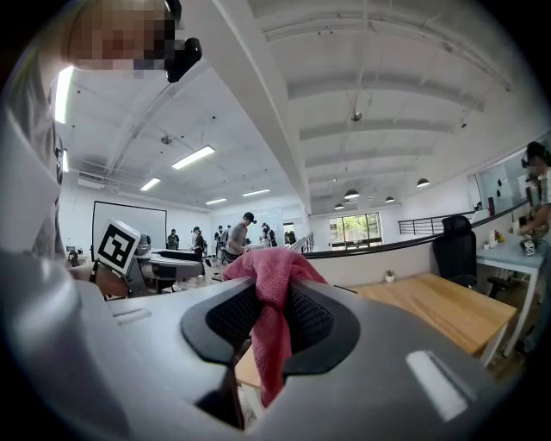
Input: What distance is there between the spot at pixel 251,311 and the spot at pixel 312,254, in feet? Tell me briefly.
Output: About 3.4 ft, straight-line.
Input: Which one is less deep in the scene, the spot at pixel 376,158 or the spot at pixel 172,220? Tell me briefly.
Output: The spot at pixel 376,158 is in front.
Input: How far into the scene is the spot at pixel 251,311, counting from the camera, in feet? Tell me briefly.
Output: Estimated at 0.3 ft.
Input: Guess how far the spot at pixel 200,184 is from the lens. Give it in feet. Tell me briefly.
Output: Depth: 17.0 ft.
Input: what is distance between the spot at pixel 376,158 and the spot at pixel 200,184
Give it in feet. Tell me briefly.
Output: The distance is about 23.4 ft.
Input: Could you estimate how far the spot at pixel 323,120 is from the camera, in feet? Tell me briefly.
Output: Its depth is about 8.7 ft.
